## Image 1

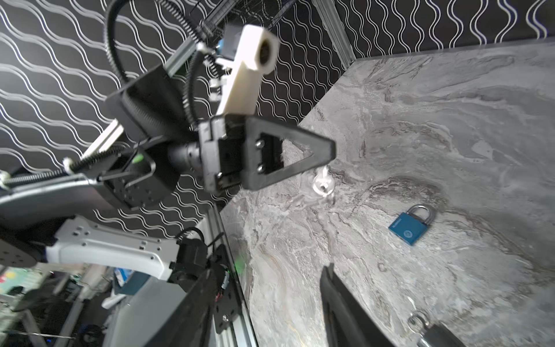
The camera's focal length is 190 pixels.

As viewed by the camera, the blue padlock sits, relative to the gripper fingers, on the right.
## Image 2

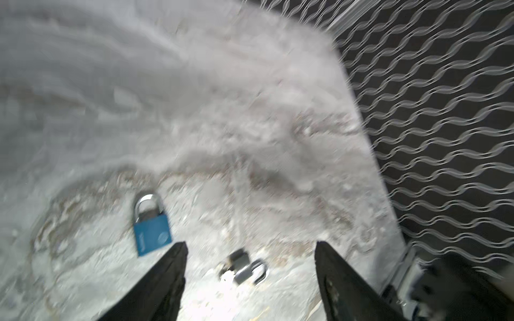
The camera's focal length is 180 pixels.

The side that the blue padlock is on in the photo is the left.
